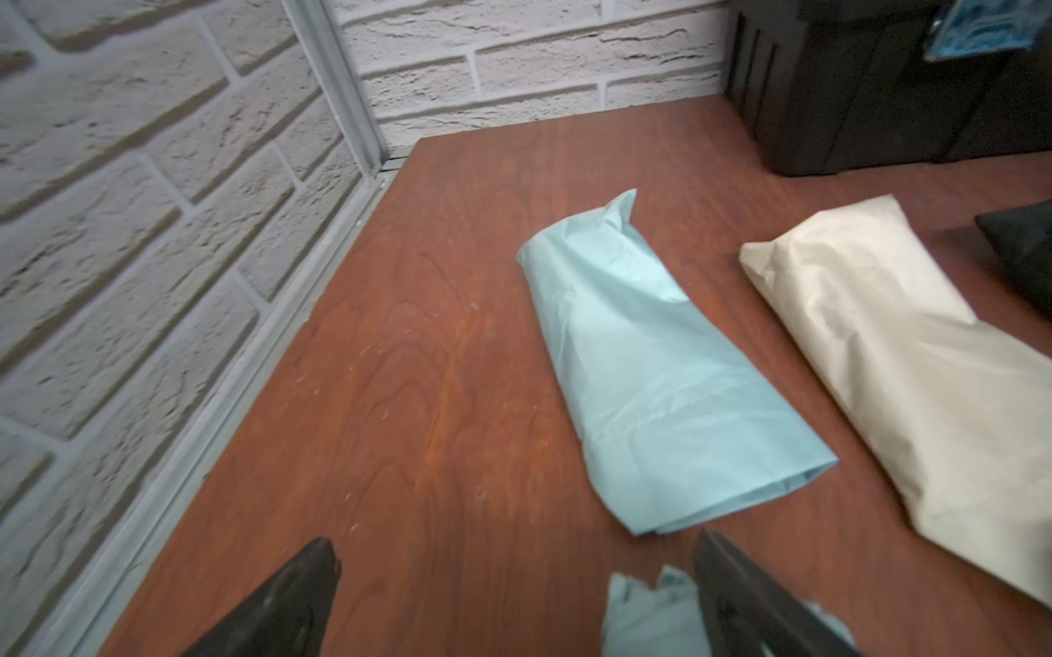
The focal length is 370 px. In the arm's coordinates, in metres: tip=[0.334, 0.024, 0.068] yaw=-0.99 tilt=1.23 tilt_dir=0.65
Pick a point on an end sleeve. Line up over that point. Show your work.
End sleeve: pixel (654, 364)
Going straight down, the gripper lands at: (547, 595)
Error right in the image ~ 0.054 m
Error up in the image ~ 0.072 m
Image right, in the arm's axes = (cos(yaw), sin(yaw)) = (cos(-0.99), sin(-0.99)) = (0.549, -0.836)
Image up, in the arm's axes = (-sin(yaw), cos(yaw)) = (0.836, 0.549)
Move = error right * image right + error up * image up = 0.054 * (0.549, -0.836) + 0.072 * (0.836, 0.549) = (0.090, -0.006) m
Target = tip + move = (0.334, 0.024) + (0.090, -0.006) = (0.424, 0.018) m
Distance to move = sqrt(0.090**2 + (-0.006)**2) = 0.090 m
Lined up already (within 0.02 m)? 0.090 >= 0.02, so no
